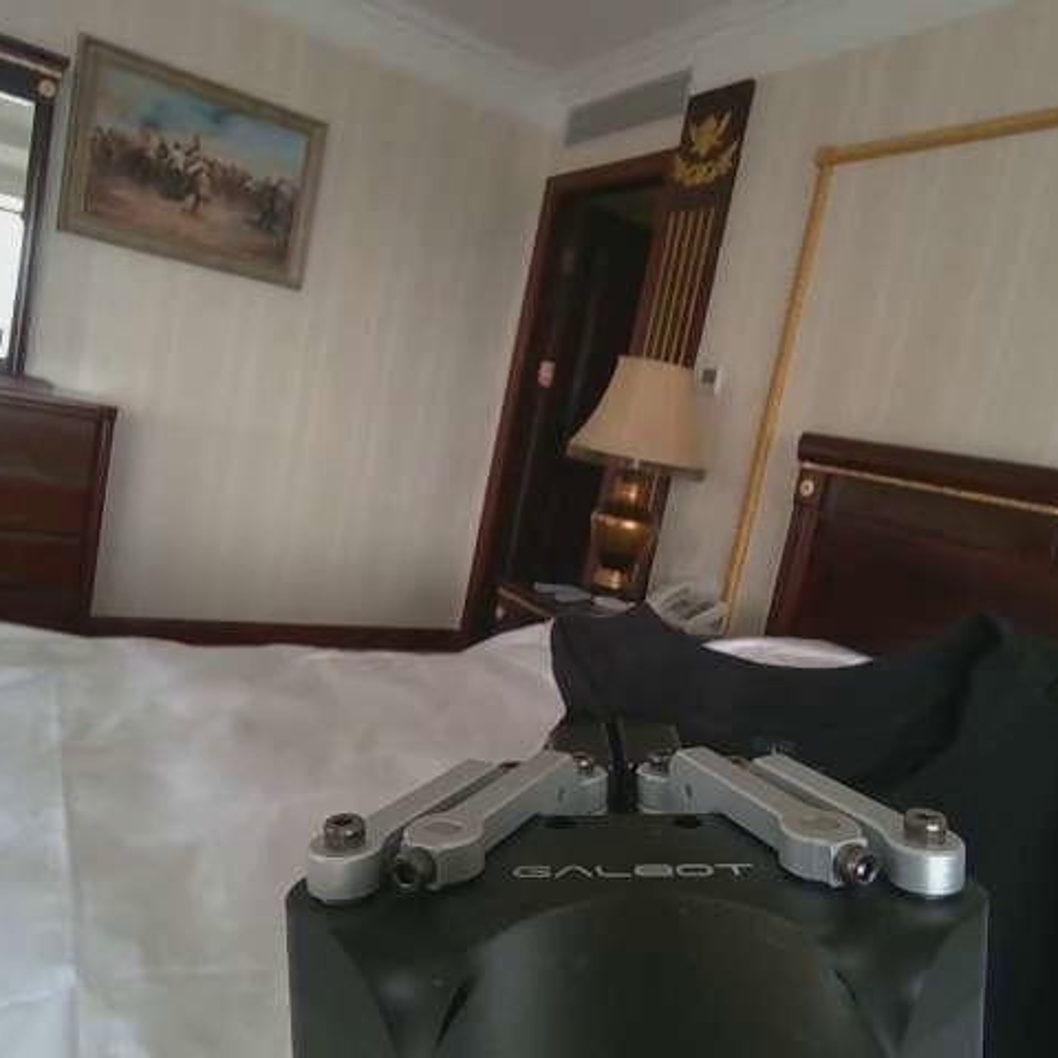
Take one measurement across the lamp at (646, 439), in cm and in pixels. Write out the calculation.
Actual size ~ 56.4 cm
Opposite edges: (592, 530), (689, 369)
Size in the image = sqrt((689 - 592)**2 + (530 - 369)**2) = 188 px
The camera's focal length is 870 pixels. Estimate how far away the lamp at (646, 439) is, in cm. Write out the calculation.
Distance = focal length * actual size / size in the image = 870 * 56.4 / 188 = 261.0 cm
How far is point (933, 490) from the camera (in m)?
2.048
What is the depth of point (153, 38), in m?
2.840
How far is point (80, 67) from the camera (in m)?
2.739
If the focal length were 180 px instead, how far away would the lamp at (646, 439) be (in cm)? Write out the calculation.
Distance = focal length * actual size / size in the image = 180 * 56.4 / 188 = 54.0 cm
